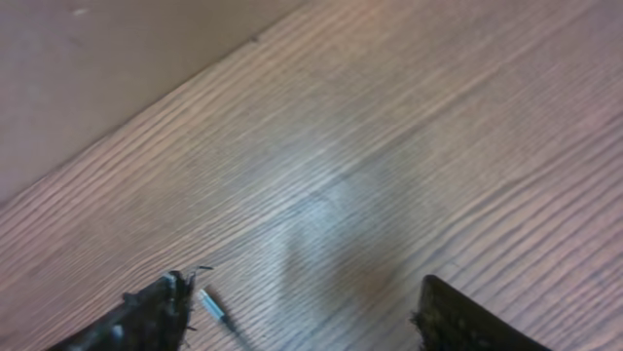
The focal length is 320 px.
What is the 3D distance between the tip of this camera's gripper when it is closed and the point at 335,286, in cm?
17.7

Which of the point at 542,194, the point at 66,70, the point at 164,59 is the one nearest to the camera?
the point at 66,70

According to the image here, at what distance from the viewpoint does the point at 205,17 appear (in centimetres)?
27.1

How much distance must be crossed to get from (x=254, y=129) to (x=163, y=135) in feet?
0.300

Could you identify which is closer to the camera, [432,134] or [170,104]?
[432,134]

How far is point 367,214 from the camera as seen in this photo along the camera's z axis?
0.888ft

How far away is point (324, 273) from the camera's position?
263 millimetres

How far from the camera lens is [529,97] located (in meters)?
0.279

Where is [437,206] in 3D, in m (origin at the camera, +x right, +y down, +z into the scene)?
(0.109, 0.027, 0.266)

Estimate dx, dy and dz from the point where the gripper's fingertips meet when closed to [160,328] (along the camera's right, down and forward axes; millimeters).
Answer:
(-36, 2, -19)

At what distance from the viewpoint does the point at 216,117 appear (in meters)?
0.305

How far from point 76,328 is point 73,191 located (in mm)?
124

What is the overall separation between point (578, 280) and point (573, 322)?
0.031 metres

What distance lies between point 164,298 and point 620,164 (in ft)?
1.138

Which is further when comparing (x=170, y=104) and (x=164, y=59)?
(x=170, y=104)

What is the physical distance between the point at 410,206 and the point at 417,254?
4.0 centimetres

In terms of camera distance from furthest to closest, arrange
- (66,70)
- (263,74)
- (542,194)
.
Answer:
(263,74) → (542,194) → (66,70)

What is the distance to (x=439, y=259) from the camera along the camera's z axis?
25.7cm

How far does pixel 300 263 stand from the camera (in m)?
0.267

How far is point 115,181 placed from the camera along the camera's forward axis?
0.988ft

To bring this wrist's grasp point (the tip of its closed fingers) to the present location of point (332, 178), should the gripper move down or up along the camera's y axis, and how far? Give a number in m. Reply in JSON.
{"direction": "up", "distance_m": 0.030}

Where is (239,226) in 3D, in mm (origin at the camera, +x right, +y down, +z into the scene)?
(-61, 47, 280)

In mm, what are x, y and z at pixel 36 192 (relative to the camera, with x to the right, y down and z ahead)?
(-268, 19, 308)

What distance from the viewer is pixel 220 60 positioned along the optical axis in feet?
1.046

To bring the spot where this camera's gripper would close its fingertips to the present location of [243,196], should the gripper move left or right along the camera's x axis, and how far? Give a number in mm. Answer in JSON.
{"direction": "left", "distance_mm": 58}

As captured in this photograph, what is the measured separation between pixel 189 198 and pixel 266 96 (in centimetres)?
12.0

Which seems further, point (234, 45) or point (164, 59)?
point (234, 45)
